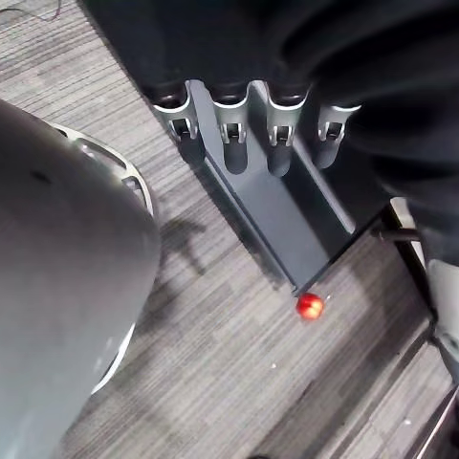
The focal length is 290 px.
To grasp the red ball, the gripper must open about 55 millimetres.
From the lens, the red ball is about 624 millimetres away.
